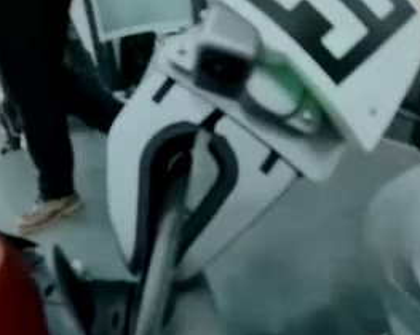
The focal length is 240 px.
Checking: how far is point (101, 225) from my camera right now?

756 millimetres.

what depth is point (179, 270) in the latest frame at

127 millimetres.

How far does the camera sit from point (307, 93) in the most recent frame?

117 millimetres.

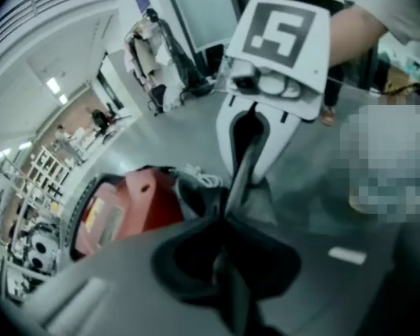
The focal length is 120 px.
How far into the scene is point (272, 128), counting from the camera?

106 millimetres.

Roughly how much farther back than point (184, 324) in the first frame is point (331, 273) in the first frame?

504 millimetres.

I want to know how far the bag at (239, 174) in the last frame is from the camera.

132 millimetres.

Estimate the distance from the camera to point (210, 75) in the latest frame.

1741 millimetres.

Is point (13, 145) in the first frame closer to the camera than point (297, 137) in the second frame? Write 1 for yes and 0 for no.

0

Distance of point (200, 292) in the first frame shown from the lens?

137 millimetres.

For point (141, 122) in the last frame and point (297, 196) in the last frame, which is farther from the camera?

Point (141, 122) in the last frame.

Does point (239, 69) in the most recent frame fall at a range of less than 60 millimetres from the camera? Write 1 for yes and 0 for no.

0

